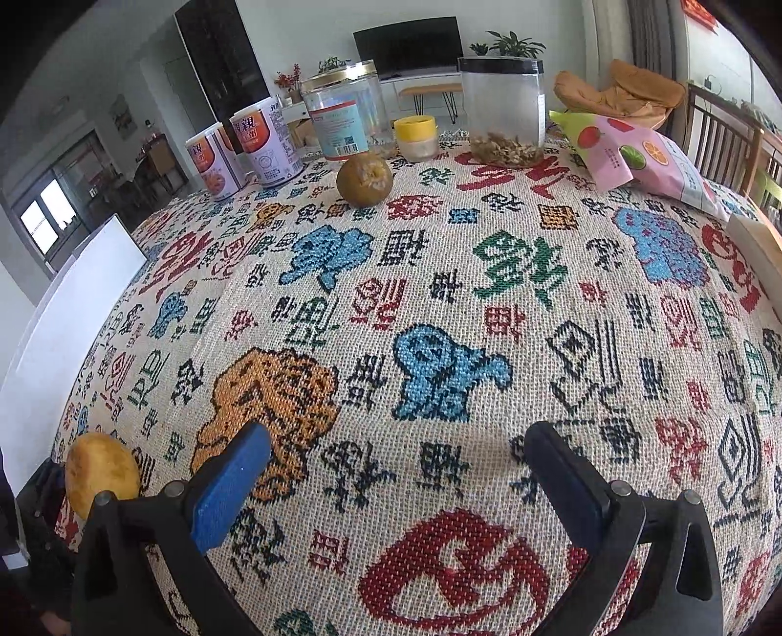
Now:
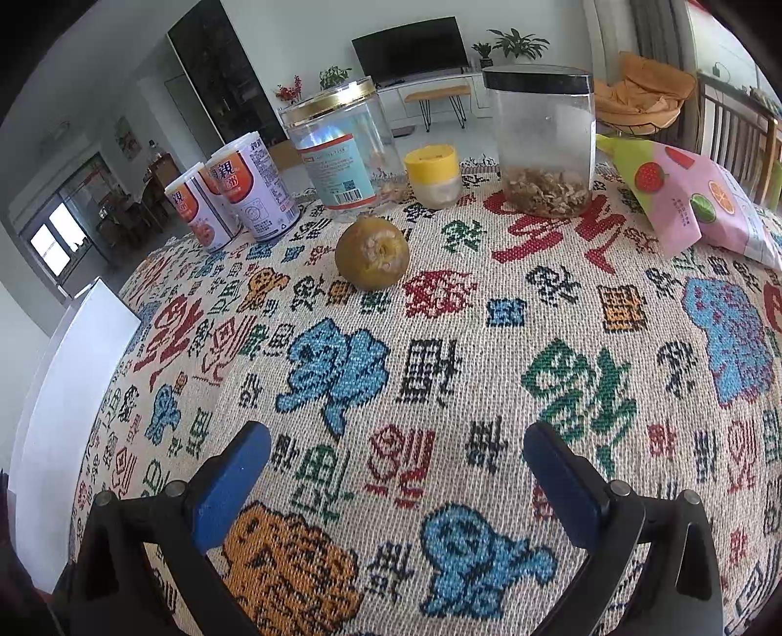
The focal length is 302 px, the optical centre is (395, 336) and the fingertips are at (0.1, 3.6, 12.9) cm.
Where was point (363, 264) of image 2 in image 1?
[358, 180]
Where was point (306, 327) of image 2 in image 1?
[308, 232]
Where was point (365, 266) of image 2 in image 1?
[359, 183]
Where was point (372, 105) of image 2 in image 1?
[373, 83]
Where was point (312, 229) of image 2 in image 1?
[314, 176]
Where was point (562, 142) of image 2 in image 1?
[517, 111]
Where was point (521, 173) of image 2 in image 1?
[484, 134]
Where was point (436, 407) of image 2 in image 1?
[408, 266]
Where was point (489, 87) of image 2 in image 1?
[462, 70]
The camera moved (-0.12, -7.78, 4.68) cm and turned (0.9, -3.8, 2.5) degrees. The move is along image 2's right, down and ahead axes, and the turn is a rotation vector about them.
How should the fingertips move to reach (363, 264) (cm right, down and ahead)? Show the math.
In image 1: (358, 180)
Lens distortion: too large to triangulate
Depth by eye ~ 18.0 cm
Right of the camera = (x - centre x) * depth / focal length = (363 - 395) * 18.0 / 302 = -1.9 cm
Down from the camera = (y - centre y) * depth / focal length = (264 - 336) * 18.0 / 302 = -4.3 cm
From the fingertips = (right, down, depth) - fingertips = (-1.9, -4.3, 18.0) - (0.1, 3.6, 12.9) = (-2.0, -7.9, 5.1) cm
Between the fingers? no
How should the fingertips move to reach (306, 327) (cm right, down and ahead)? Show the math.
In image 1: (308, 232)
Lens distortion: too large to triangulate
Depth by eye ~ 20.4 cm
Right of the camera ~ -6.2 cm
Down from the camera ~ -0.6 cm
From the fingertips = (right, down, depth) - fingertips = (-6.2, -0.6, 20.4) - (0.1, 3.6, 12.9) = (-6.3, -4.2, 7.5) cm
Between the fingers? no
